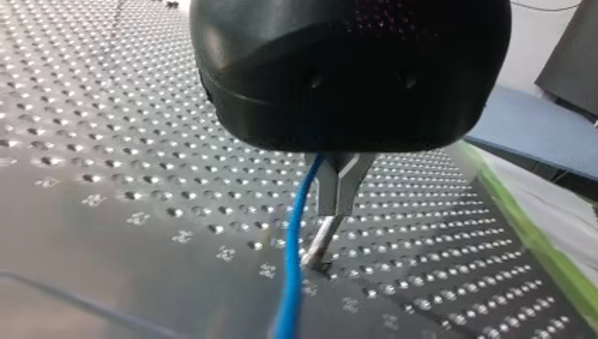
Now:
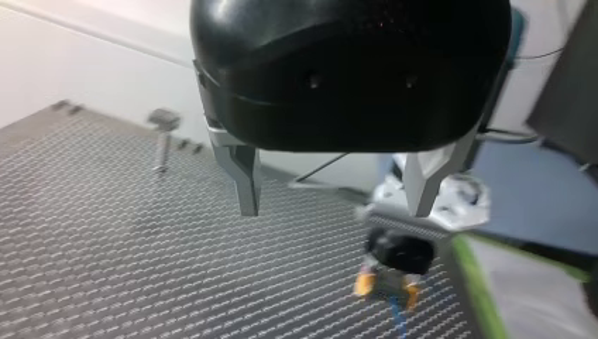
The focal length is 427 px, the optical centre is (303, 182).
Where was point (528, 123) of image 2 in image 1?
[537, 84]
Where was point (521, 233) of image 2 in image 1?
[529, 153]
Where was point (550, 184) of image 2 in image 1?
[561, 129]
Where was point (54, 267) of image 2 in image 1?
out of view
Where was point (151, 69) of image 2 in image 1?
out of view
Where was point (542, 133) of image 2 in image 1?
[553, 93]
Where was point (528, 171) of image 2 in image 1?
[537, 116]
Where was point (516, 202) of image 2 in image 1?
[525, 132]
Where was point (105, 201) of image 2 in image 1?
out of view
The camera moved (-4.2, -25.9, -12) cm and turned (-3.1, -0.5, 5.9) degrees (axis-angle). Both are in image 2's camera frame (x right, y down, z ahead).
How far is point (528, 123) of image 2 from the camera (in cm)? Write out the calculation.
In image 1: (537, 84)
Lens distortion: small
With the camera's turn undone = (537, 84) rotated by (3.1, 0.5, -5.9) degrees = (533, 34)
Disparity in y = 34 - 123 = -89 px
Pixels from centre = 34 - 182 = -148 px
Depth = (focal length · move down - pixels from centre · move ahead) / disparity = (427 · (-25.9) - (-148) · (-12)) / (-89) = (-11059.3 - 1776) / (-89) = -12835.3 / (-89) = 144.2 cm
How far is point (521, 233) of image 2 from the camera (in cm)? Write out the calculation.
In image 1: (529, 153)
Lens distortion: small
With the camera's turn undone = (529, 153) rotated by (3.1, 0.5, -5.9) degrees = (530, 106)
Disparity in y = 106 - 233 = -127 px
Pixels from centre = 106 - 182 = -76 px
Depth = (focal length · move down - pixels from centre · move ahead) / disparity = (427 · (-25.9) - (-76) · (-12)) / (-127) = (-11059.3 - 912) / (-127) = -11971.3 / (-127) = 94.3 cm
